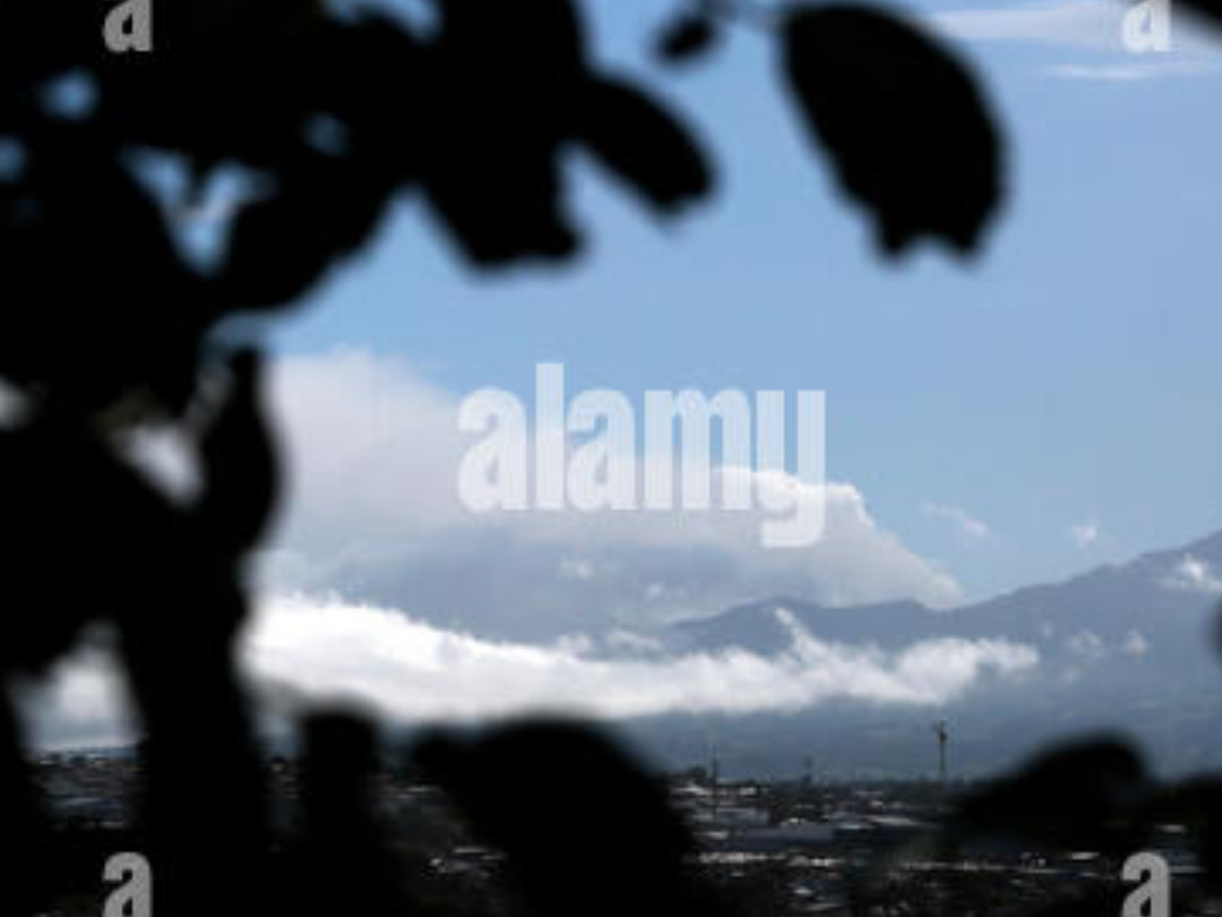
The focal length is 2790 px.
distance from camera to the silhouetted leaf located at (894, 123) = 72.9 cm.
distance from camera to the surface at (218, 56) = 76.3 cm.
measured depth of the surface at (341, 738) = 68.2 cm.
range the surface at (554, 32) to the silhouetted leaf located at (894, 123) = 11.4 cm.
